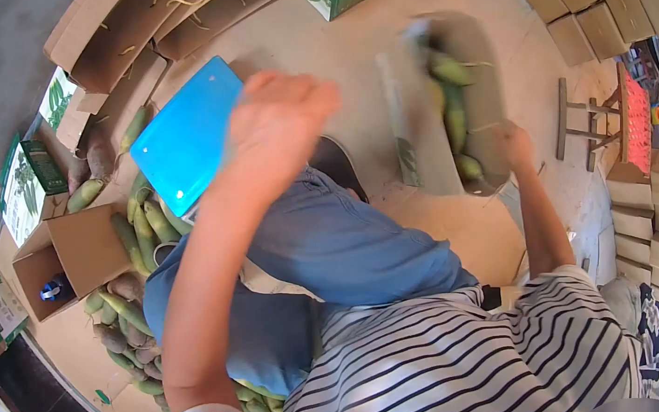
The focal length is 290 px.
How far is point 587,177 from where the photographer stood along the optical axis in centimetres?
78.1

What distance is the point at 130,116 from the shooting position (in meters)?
0.665

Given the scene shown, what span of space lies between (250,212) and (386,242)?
20.8 centimetres

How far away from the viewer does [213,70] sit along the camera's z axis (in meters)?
0.572

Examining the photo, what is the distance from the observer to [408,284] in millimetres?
376

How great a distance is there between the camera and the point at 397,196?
737 mm

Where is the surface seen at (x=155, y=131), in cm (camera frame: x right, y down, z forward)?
(-42.4, -17.3, 58.4)

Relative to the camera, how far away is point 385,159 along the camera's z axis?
717 millimetres

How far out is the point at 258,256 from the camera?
29.3 centimetres

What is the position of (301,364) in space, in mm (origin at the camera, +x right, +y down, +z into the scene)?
(-42, 226, 363)

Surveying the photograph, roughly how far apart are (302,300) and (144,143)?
1.727 ft

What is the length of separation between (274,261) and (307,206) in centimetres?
7.0

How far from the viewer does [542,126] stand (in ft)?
2.444

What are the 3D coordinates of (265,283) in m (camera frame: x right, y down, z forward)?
(-0.180, 0.218, 0.771)

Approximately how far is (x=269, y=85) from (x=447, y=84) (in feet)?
1.662

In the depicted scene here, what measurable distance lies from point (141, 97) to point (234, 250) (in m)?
0.731

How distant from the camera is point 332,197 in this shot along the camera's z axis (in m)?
0.332
